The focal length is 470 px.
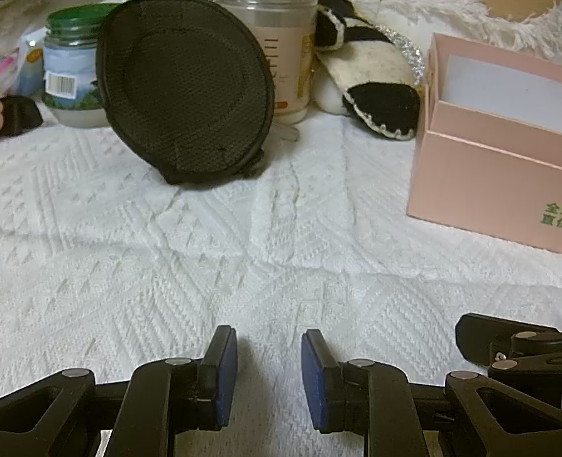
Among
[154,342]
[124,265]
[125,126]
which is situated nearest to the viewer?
[154,342]

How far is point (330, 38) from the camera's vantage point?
1.045 ft

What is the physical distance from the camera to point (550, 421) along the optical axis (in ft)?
0.230

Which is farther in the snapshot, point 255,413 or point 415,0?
point 415,0

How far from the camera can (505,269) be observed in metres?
0.215

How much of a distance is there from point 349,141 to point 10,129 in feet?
0.807

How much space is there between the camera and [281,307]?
0.188 metres

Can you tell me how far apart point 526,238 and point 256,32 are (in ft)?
0.675

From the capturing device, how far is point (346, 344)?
0.572ft

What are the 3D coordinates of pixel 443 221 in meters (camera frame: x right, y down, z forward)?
(0.087, -0.004, 0.243)

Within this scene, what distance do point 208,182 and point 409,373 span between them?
0.499ft

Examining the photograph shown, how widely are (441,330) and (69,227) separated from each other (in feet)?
0.594

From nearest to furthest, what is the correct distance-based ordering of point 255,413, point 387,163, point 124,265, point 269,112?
point 255,413
point 124,265
point 269,112
point 387,163

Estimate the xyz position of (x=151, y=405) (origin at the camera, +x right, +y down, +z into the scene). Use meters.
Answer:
(-0.024, 0.033, 0.080)

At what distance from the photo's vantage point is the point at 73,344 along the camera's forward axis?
0.539 ft

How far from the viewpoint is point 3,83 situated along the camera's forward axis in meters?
0.321

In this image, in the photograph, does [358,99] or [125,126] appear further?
[358,99]

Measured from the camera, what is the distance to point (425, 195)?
23.8cm

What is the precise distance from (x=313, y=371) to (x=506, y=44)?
43.1 cm

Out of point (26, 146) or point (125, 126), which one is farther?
point (26, 146)

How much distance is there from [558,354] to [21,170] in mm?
294

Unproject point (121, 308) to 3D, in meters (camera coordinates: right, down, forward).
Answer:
(-0.064, 0.032, 0.181)

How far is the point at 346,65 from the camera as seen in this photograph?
33.0 centimetres
